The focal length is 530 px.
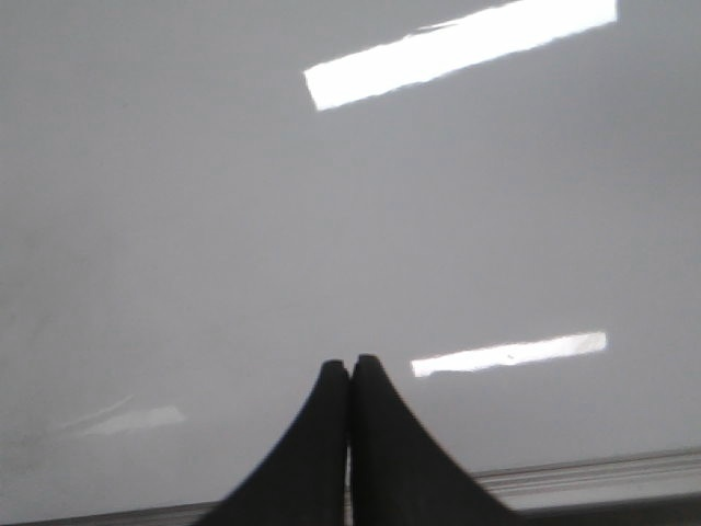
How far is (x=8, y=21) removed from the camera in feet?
1.183

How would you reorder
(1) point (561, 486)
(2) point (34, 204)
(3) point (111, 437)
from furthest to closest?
(2) point (34, 204) → (3) point (111, 437) → (1) point (561, 486)

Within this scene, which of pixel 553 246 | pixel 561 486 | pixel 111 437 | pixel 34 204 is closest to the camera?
pixel 561 486

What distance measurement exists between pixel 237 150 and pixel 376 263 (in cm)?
10.5

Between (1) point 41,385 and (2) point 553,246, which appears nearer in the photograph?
(2) point 553,246

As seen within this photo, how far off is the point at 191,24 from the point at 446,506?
333 millimetres

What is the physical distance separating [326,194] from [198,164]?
0.262 ft

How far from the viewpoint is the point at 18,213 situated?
33.1 cm

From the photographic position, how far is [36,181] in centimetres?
33.2

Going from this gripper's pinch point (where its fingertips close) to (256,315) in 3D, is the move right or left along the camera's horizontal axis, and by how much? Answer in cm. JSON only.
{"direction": "left", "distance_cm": 5.3}

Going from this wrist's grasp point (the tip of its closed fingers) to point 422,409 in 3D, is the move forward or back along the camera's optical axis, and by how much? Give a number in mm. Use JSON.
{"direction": "forward", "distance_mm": 141}

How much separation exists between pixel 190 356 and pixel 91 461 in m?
0.075

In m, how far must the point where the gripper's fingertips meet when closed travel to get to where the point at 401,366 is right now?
0.151

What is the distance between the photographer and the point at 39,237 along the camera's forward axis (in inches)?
12.76

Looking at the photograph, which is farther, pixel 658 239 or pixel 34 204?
pixel 34 204

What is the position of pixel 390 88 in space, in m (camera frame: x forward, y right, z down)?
(0.293, 0.019, -0.089)

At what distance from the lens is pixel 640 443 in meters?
0.238

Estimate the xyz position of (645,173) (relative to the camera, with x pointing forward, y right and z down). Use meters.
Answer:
(0.258, 0.139, -0.037)

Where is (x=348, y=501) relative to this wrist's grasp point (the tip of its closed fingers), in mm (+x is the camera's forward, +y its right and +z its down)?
(40, -2, 41)

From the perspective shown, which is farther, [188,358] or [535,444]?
[188,358]

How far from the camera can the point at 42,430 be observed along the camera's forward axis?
0.296 metres

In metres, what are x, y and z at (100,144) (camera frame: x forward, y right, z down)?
(0.327, -0.154, -0.065)

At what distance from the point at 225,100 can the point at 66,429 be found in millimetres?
202

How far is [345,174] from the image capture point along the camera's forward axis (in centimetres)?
28.9

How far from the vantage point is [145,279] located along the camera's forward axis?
0.991 ft

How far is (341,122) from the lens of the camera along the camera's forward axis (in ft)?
0.969
